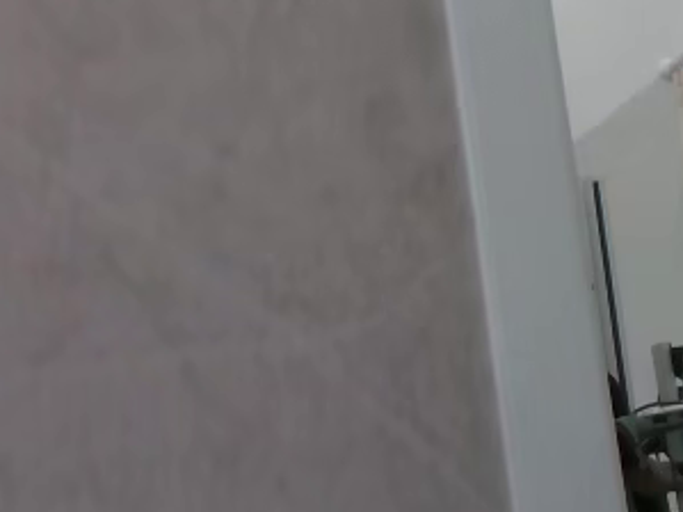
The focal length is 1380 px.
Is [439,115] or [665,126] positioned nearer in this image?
[439,115]

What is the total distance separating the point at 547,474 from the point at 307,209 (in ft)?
0.566

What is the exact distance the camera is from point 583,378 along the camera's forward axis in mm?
677

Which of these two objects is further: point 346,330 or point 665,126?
point 665,126

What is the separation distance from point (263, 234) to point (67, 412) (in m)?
0.123

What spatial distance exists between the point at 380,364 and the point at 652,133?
2528mm

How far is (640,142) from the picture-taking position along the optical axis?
313.2 centimetres

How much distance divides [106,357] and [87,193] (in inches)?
3.06

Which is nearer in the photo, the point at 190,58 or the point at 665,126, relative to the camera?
the point at 190,58

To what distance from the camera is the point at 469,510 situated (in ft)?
2.191

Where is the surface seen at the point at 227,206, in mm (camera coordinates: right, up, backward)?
(-55, 24, -665)

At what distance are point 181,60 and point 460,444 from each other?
230 millimetres

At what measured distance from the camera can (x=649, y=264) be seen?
3082 mm

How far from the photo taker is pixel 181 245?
65.8 cm

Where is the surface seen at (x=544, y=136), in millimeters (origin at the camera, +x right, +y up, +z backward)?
(103, 61, -694)

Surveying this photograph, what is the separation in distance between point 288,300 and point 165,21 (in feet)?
0.488

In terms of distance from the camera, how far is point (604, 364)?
0.684 metres

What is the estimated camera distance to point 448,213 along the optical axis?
690 millimetres

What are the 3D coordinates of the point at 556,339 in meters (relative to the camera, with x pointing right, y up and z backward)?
(0.106, -0.041, -0.678)

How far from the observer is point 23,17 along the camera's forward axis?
66.0 centimetres

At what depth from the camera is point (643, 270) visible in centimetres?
311.7
